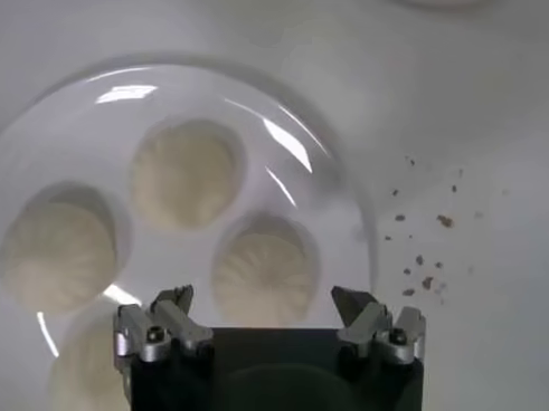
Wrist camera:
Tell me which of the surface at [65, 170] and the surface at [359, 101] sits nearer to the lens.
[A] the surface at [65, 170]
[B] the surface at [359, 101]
[A] the surface at [65, 170]
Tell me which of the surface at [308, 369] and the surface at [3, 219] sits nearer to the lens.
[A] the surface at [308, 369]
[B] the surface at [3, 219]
[A] the surface at [308, 369]
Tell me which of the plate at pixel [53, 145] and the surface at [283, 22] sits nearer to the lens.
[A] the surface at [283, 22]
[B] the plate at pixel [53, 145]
[B] the plate at pixel [53, 145]
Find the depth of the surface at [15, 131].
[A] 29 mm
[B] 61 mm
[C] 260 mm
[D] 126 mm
[C] 260 mm
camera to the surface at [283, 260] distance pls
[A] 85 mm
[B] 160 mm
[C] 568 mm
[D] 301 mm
[D] 301 mm
